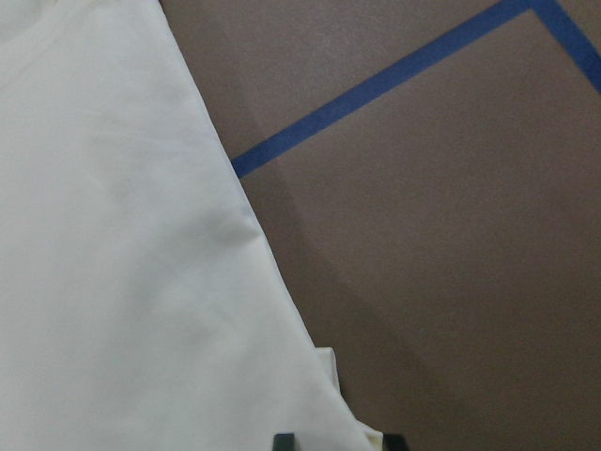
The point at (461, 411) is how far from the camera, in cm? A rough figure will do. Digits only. 16
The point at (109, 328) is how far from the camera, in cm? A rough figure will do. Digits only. 19
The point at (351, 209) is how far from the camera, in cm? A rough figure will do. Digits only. 19
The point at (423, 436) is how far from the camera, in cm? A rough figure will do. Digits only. 16
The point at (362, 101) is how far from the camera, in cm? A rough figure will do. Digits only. 19
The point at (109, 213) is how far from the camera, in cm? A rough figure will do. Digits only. 20
